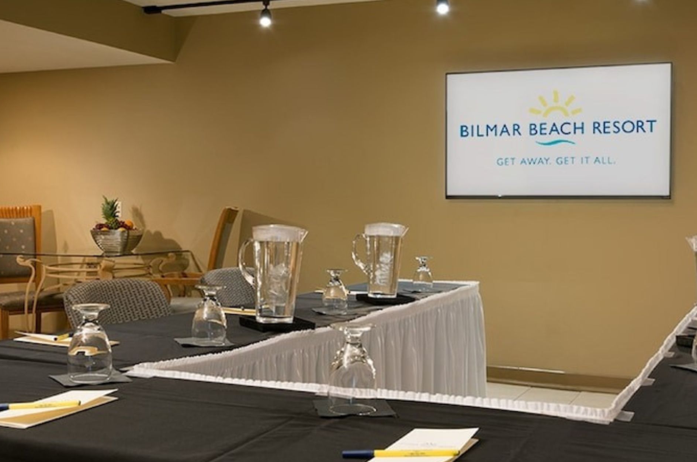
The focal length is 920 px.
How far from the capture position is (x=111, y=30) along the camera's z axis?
6.40 metres

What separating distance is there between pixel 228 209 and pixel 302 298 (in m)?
2.77

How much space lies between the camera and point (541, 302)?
5931 millimetres

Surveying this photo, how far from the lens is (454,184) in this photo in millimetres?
6173

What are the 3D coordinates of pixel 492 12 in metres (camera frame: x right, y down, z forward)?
(0.94, -1.42, 6.04)

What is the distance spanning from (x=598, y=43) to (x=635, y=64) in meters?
0.27

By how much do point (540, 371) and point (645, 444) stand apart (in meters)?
4.61

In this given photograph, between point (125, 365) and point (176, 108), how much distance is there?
506 centimetres

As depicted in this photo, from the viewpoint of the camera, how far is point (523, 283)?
5981mm

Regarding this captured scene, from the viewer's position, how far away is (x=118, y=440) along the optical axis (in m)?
1.49

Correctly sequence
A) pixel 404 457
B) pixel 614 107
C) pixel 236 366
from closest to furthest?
pixel 404 457, pixel 236 366, pixel 614 107

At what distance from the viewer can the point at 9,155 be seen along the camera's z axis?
775 cm

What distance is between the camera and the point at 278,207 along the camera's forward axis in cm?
676

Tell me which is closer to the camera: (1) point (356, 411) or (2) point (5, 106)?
(1) point (356, 411)

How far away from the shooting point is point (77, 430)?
156cm

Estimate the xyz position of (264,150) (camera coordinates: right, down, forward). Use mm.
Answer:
(-611, -584, 6774)

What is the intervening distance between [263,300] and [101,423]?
131 centimetres

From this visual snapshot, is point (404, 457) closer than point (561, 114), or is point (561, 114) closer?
point (404, 457)

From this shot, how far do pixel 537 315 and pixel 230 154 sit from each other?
101 inches

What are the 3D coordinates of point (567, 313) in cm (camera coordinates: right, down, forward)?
(141, 53, 587)

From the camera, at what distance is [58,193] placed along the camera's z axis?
7529mm

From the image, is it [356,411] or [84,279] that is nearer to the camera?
[356,411]

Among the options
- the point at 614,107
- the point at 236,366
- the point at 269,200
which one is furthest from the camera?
the point at 269,200
